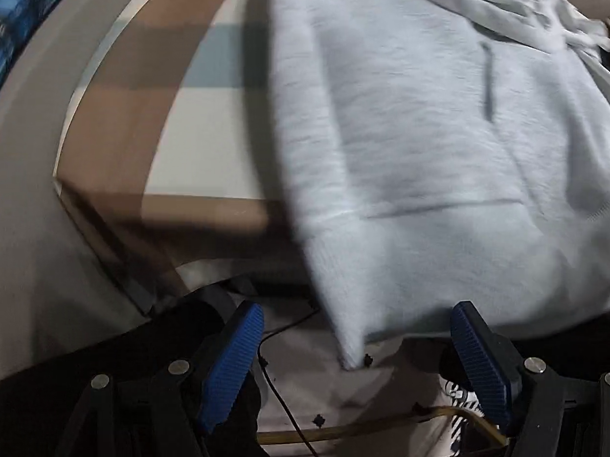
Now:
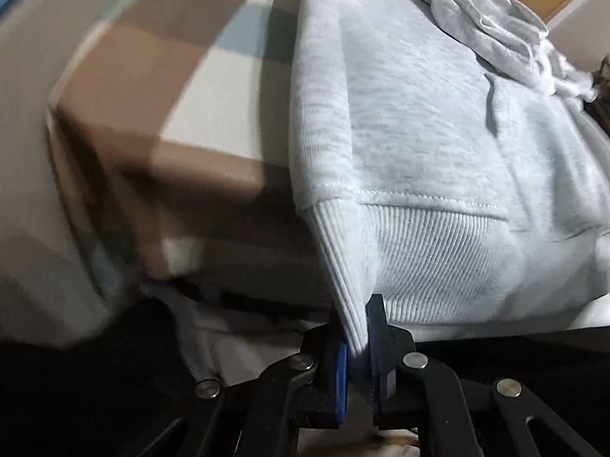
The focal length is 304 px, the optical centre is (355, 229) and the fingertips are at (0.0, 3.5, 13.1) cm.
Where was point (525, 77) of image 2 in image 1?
[527, 37]
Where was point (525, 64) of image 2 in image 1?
[525, 24]
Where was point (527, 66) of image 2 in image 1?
[527, 25]
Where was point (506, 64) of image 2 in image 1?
[503, 26]
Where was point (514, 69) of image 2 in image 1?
[513, 30]
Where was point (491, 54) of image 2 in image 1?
[485, 18]
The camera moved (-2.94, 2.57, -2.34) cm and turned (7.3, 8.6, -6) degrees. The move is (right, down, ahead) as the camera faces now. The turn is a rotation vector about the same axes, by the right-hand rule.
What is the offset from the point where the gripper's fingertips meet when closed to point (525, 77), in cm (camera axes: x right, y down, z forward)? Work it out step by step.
Match in image 1: (527, 37)
Lens distortion: too large to triangulate
Estimated depth ≈ 20.0 cm
Right of the camera ≈ 14.1 cm
Down from the camera ≈ -12.6 cm
Offset = (right, down, depth) − fingertips = (14.1, -12.6, 20.0) − (0.0, 3.5, 13.1) = (14.1, -16.1, 6.9) cm
Would closing now pinch that exact spot? no
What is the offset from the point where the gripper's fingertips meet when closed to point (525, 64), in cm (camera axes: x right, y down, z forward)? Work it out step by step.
Match in image 1: (525, 24)
Lens distortion: too large to triangulate
Estimated depth ≈ 20.3 cm
Right of the camera ≈ 14.6 cm
Down from the camera ≈ -14.2 cm
Offset = (right, down, depth) − fingertips = (14.6, -14.2, 20.3) − (0.0, 3.5, 13.1) = (14.6, -17.7, 7.2) cm
Would closing now pinch that exact spot? no
